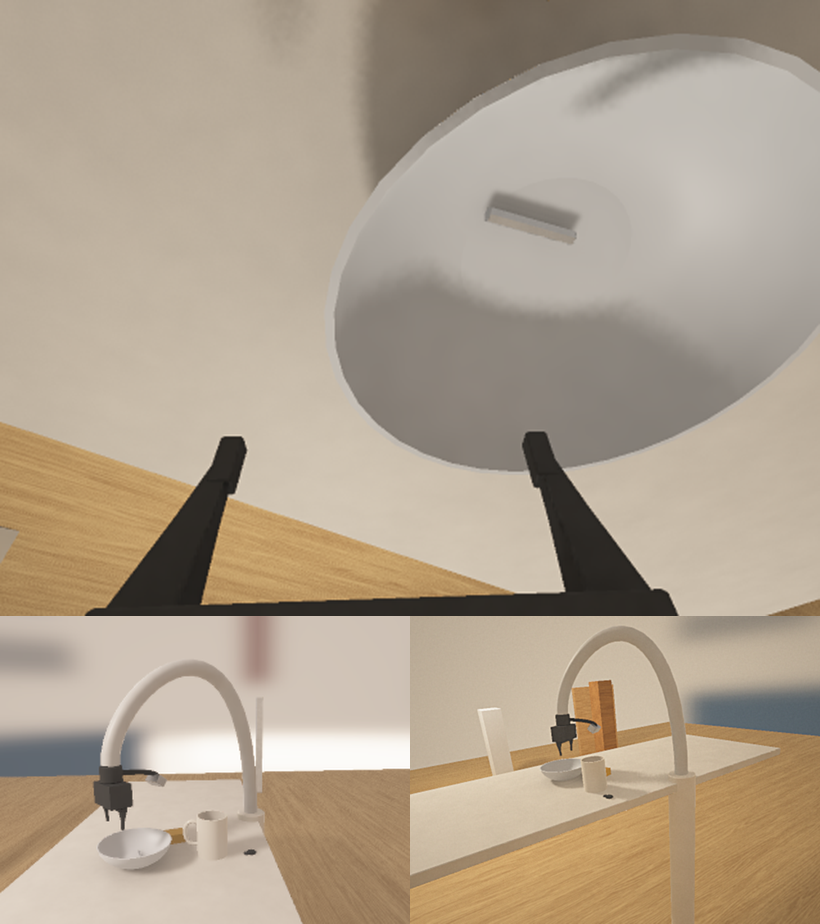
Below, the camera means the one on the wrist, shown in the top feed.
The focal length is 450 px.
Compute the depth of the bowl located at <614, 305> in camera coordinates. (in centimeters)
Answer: Roughly 20.7 cm
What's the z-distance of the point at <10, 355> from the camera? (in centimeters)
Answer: Roughly 20.6 cm
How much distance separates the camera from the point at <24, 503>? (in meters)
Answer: Roughly 1.549 m
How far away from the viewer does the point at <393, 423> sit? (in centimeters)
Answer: Roughly 18.5 cm
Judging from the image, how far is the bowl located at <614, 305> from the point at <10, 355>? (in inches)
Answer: Roughly 10.8 in
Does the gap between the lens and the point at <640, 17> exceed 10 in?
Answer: No
